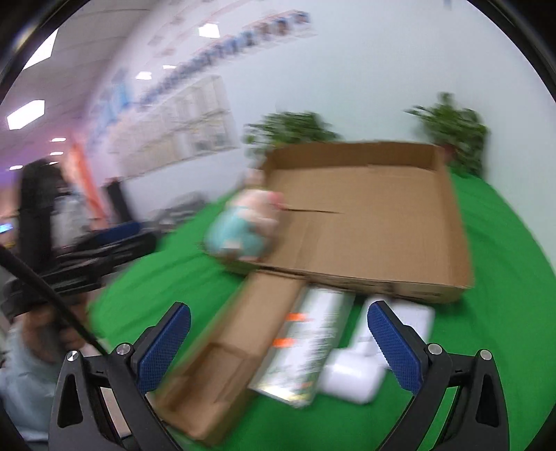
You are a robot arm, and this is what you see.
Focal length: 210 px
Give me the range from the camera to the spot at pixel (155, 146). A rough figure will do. 209 cm
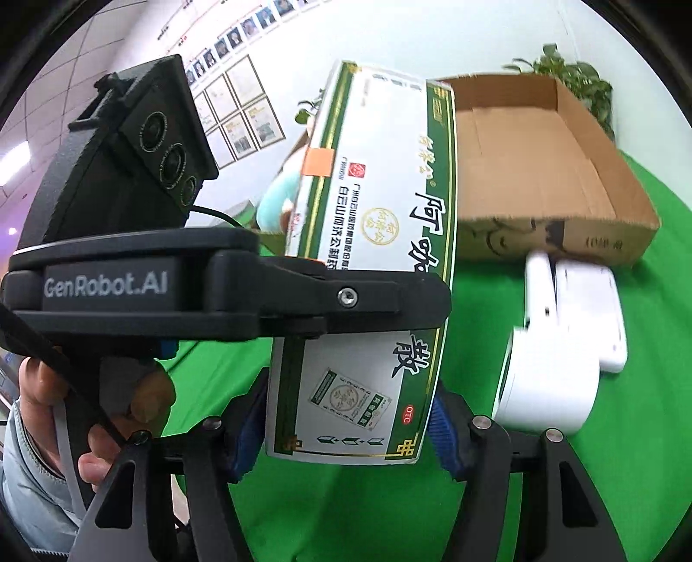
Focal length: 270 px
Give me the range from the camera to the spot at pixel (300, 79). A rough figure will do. 99 cm
